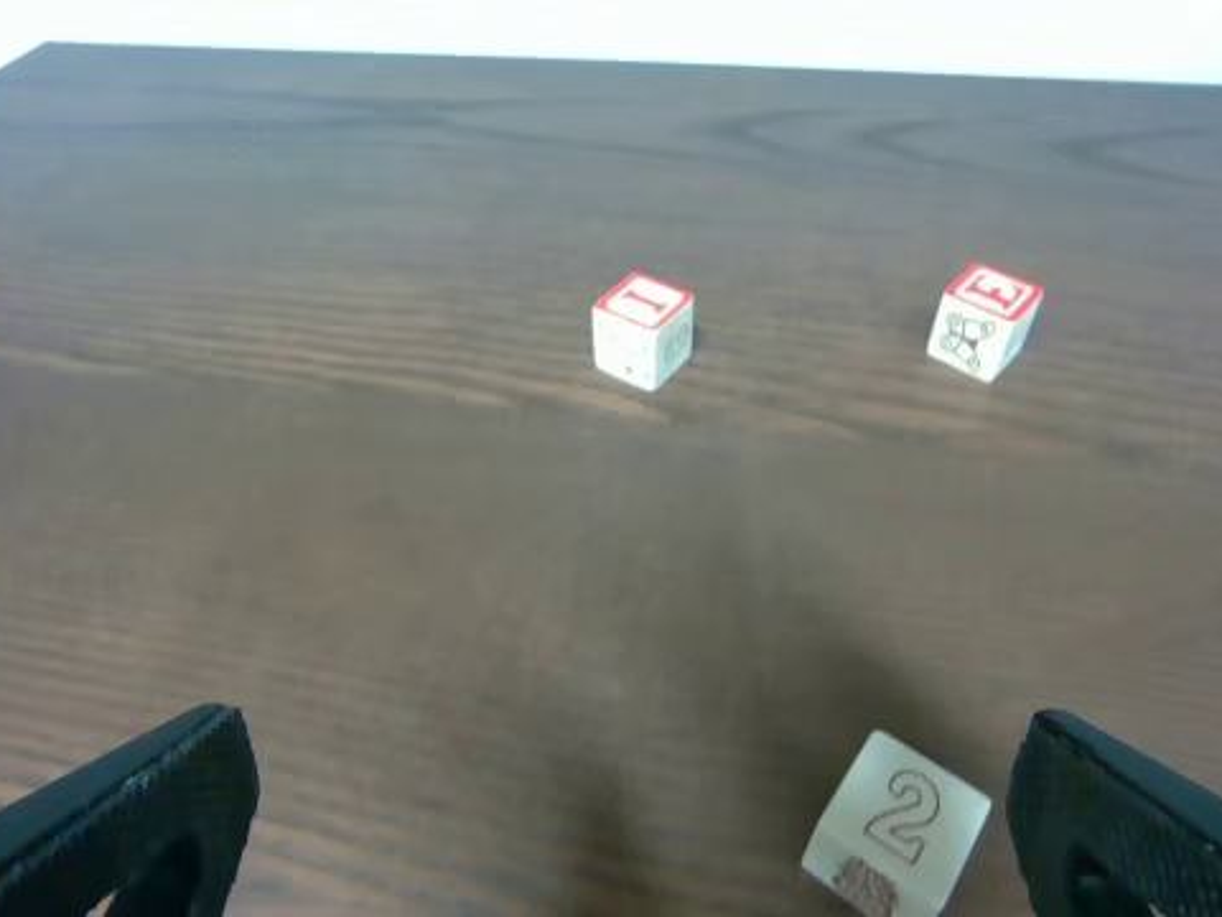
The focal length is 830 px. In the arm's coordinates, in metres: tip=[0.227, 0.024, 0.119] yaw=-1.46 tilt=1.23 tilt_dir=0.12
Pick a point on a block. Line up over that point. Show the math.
Block: at (899, 829)
Spot straight below the gripper: below the picture
Gap right in the picture ≈ 0.061 m
Gap up in the picture ≈ 0.027 m
Picture right, in the arm's axes = (cos(yaw), sin(yaw)) = (cos(-1.46), sin(-1.46)) = (0.111, -0.994)
Picture up, in the arm's axes = (-sin(yaw), cos(yaw)) = (0.994, 0.111)
Move = gap right × picture right + gap up × picture up = 0.061 × (0.111, -0.994) + 0.027 × (0.994, 0.111) = (0.034, -0.058) m
Goal = tip + move = (0.227, 0.024) + (0.034, -0.058) = (0.261, -0.034) m
Distance to move = √(0.034² + (-0.058)²) = 0.067 m
Lined up before moving (within 0.02 m)? 0.067 ≥ 0.02, so no
